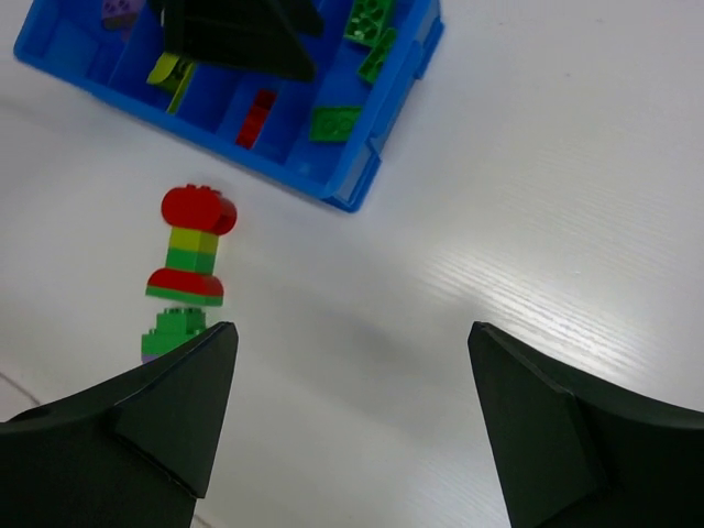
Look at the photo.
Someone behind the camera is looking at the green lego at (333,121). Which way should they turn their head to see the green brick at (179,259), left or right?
Left
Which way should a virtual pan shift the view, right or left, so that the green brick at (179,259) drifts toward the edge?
Right
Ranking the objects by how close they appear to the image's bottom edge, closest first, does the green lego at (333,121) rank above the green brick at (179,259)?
No
